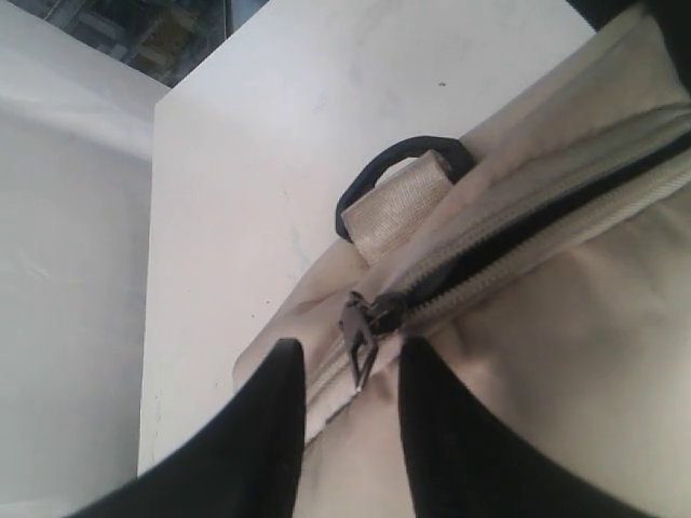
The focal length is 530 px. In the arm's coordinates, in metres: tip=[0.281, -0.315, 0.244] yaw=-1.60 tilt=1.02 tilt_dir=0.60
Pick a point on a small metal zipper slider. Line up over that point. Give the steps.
Small metal zipper slider: at (365, 323)
Where the gripper would land: (659, 425)
Gap right in the image ≈ 0.005 m, after correcting for the viewing angle (in raw pixels, the point is left of the landing spot)
Gap up in the image ≈ 0.011 m
Image right, in the arm's axes = (cos(yaw), sin(yaw)) = (cos(-1.60), sin(-1.60)) = (-0.029, -1.000)
Image up, in the arm's axes = (-sin(yaw), cos(yaw)) = (1.000, -0.029)
Move = gap right * image right + gap up * image up = 0.005 * (-0.029, -1.000) + 0.011 * (1.000, -0.029) = (0.011, -0.005) m
New position = tip + move = (0.281, -0.315) + (0.011, -0.005) = (0.292, -0.320) m
Length of the move = sqrt(0.011^2 + (-0.005)^2) = 0.012 m
Lined up before the move (within 0.02 m)? 0.012 < 0.02, so yes
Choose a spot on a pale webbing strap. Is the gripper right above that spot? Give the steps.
Pale webbing strap: at (382, 220)
Where the gripper would land: (659, 425)
Gap right in the image ≈ -0.008 m
Gap up in the image ≈ 0.049 m
Image right, in the arm's axes = (cos(yaw), sin(yaw)) = (cos(-1.60), sin(-1.60)) = (-0.029, -1.000)
Image up, in the arm's axes = (-sin(yaw), cos(yaw)) = (1.000, -0.029)
Move = gap right * image right + gap up * image up = -0.008 * (-0.029, -1.000) + 0.049 * (1.000, -0.029) = (0.049, 0.007) m
New position = tip + move = (0.281, -0.315) + (0.049, 0.007) = (0.330, -0.308) m
Length of the move = sqrt(0.049^2 + 0.007^2) = 0.049 m
Lined up (within 0.02 m)? 0.049 >= 0.02, so no
